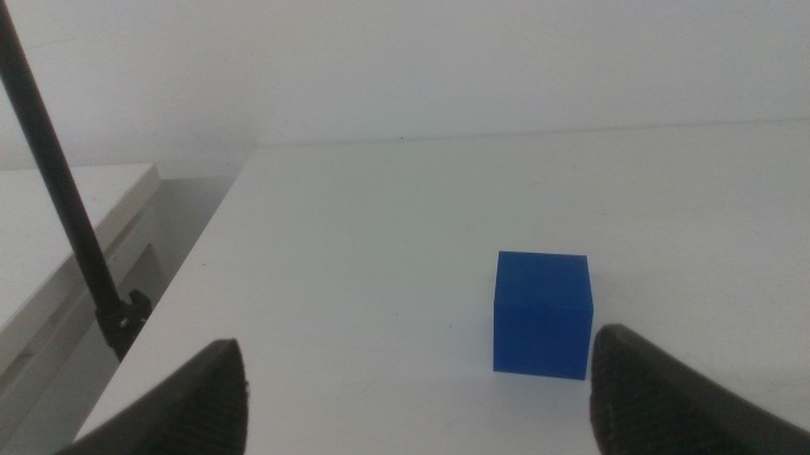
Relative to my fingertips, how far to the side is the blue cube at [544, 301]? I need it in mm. 70 millimeters to the right
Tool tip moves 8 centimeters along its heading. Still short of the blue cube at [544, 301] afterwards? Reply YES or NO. YES
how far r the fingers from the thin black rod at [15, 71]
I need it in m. 0.398 meters
